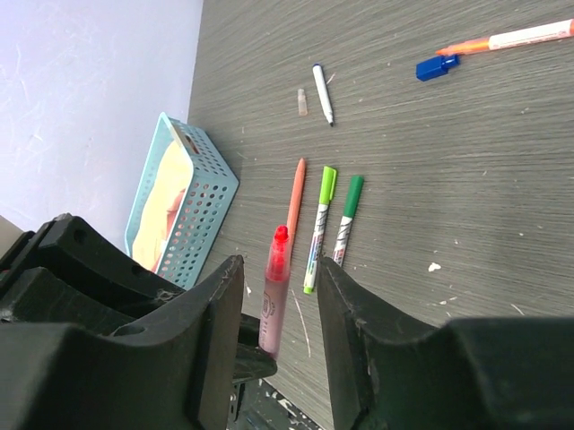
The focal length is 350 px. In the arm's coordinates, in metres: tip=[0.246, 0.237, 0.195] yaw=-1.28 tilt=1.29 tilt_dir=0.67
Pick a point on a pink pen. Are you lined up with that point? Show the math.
Pink pen: pixel (278, 270)
Going straight down, the gripper lands at: (474, 277)
Error right in the picture ≈ 0.007 m (as if seen from straight overhead; perspective puts the point's pixel left of the landing spot)
Error up in the picture ≈ -0.005 m
Picture right, in the arm's axes = (cos(yaw), sin(yaw)) = (cos(-1.28), sin(-1.28)) = (0.287, -0.958)
Picture up, in the arm's axes = (-sin(yaw), cos(yaw)) = (0.958, 0.287)
Move = error right × picture right + error up × picture up = 0.007 × (0.287, -0.958) + (-0.005) × (0.958, 0.287) = (-0.003, -0.008) m
Target = tip + move = (0.246, 0.237) + (-0.003, -0.008) = (0.243, 0.229) m
Length of the move = √((-0.003)² + (-0.008)²) = 0.009 m
Lined up (within 0.02 m)? 0.009 < 0.02, so yes
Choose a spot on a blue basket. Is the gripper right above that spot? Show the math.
Blue basket: pixel (210, 192)
Going straight down, the gripper lands at: (474, 277)
Error right in the picture ≈ -0.338 m
Error up in the picture ≈ 0.141 m
Picture right, in the arm's axes = (cos(yaw), sin(yaw)) = (cos(-1.28), sin(-1.28)) = (0.287, -0.958)
Picture up, in the arm's axes = (-sin(yaw), cos(yaw)) = (0.958, 0.287)
Move = error right × picture right + error up × picture up = -0.338 × (0.287, -0.958) + 0.141 × (0.958, 0.287) = (0.038, 0.364) m
Target = tip + move = (0.246, 0.237) + (0.038, 0.364) = (0.284, 0.601) m
Length of the move = √(0.038² + 0.364²) = 0.366 m
Lined up (within 0.02 m)? 0.366 ≥ 0.02, so no
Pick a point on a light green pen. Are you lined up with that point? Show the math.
Light green pen: pixel (329, 174)
Going straight down, the gripper lands at: (474, 277)
Error right in the picture ≈ -0.129 m
Error up in the picture ≈ 0.116 m
Picture right, in the arm's axes = (cos(yaw), sin(yaw)) = (cos(-1.28), sin(-1.28)) = (0.287, -0.958)
Picture up, in the arm's axes = (-sin(yaw), cos(yaw)) = (0.958, 0.287)
Move = error right × picture right + error up × picture up = -0.129 × (0.287, -0.958) + 0.116 × (0.958, 0.287) = (0.074, 0.157) m
Target = tip + move = (0.246, 0.237) + (0.074, 0.157) = (0.320, 0.394) m
Length of the move = √(0.074² + 0.157²) = 0.174 m
Lined up (within 0.02 m)? 0.174 ≥ 0.02, so no
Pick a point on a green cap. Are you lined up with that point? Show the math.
Green cap: pixel (352, 202)
Going straight down, the gripper lands at: (474, 277)
Error right in the picture ≈ -0.102 m
Error up in the picture ≈ 0.080 m
Picture right, in the arm's axes = (cos(yaw), sin(yaw)) = (cos(-1.28), sin(-1.28)) = (0.287, -0.958)
Picture up, in the arm's axes = (-sin(yaw), cos(yaw)) = (0.958, 0.287)
Move = error right × picture right + error up × picture up = -0.102 × (0.287, -0.958) + 0.080 × (0.958, 0.287) = (0.047, 0.121) m
Target = tip + move = (0.246, 0.237) + (0.047, 0.121) = (0.293, 0.358) m
Length of the move = √(0.047² + 0.121²) = 0.130 m
Lined up (within 0.02 m)? 0.130 ≥ 0.02, so no
